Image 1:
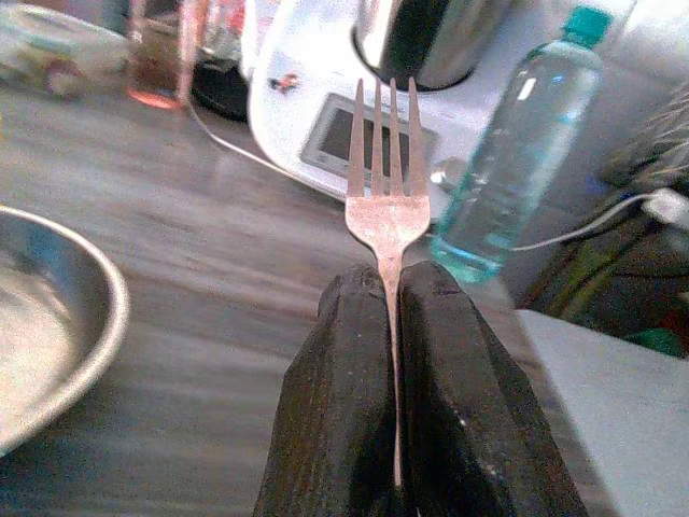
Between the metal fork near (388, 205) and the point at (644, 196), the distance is twenty-one inches.
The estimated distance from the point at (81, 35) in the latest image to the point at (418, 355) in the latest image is twenty-two inches.
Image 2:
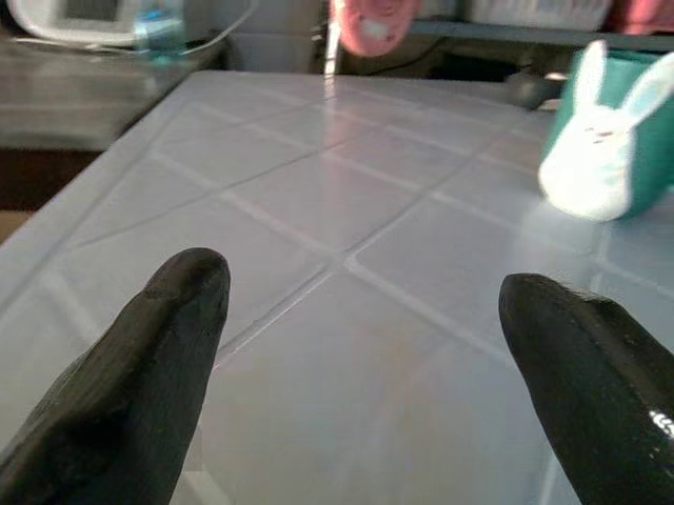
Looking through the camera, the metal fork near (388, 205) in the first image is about five inches away.
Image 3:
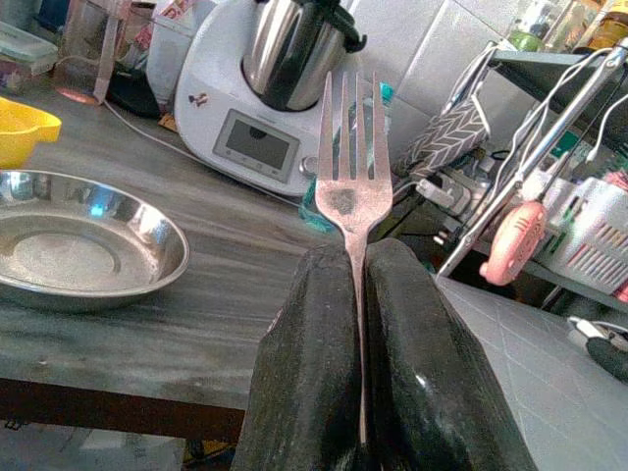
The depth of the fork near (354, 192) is five inches.
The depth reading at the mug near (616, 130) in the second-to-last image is ten inches.
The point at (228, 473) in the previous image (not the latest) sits five inches from the camera.
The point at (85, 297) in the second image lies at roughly seven inches from the camera.
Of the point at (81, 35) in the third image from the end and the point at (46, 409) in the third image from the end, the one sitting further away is the point at (81, 35) in the third image from the end.
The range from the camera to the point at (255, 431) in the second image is five inches.
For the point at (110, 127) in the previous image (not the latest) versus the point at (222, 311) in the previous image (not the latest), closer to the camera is the point at (222, 311) in the previous image (not the latest).
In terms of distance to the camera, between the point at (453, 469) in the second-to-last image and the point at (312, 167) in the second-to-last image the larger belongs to the point at (312, 167) in the second-to-last image.
